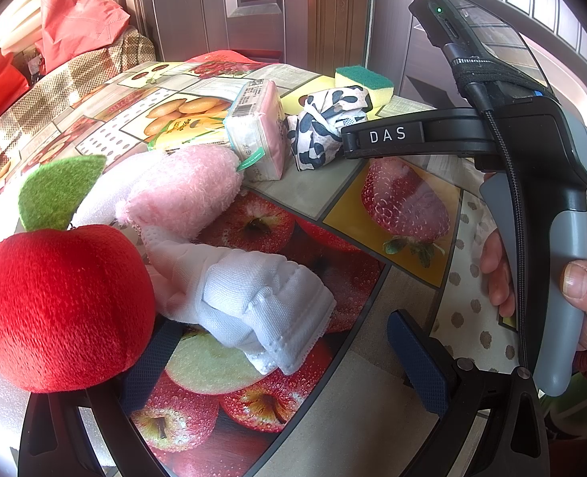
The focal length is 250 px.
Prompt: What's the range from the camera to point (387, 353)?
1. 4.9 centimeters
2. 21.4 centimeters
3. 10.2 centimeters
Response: 3

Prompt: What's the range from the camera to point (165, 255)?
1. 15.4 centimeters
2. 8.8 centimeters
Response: 2

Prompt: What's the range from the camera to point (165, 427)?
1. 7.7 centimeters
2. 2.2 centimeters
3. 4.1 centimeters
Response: 1

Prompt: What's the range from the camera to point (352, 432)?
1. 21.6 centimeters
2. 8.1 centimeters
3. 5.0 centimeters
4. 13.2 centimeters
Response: 2

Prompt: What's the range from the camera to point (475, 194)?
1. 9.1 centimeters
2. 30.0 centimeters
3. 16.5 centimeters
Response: 3

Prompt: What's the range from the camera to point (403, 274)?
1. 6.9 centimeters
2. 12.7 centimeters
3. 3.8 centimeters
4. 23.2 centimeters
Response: 2

